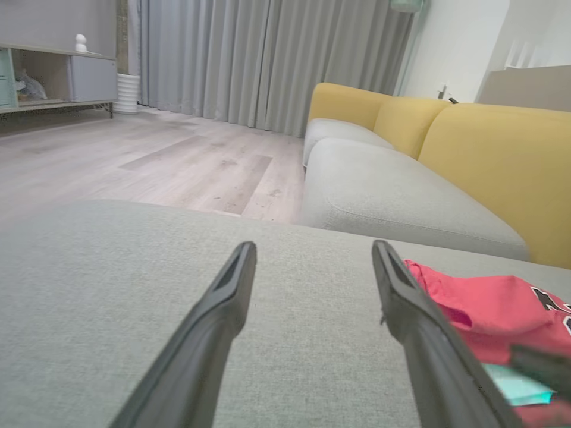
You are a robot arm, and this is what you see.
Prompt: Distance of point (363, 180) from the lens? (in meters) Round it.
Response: about 0.80 m

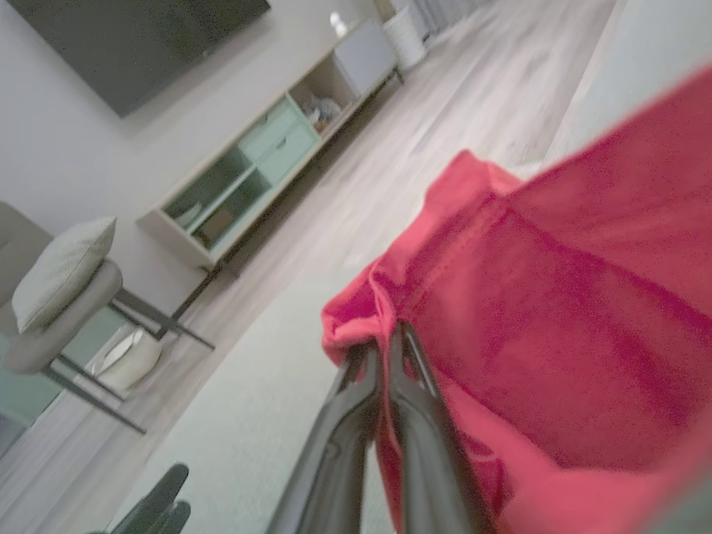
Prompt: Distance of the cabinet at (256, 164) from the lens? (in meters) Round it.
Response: about 2.09 m

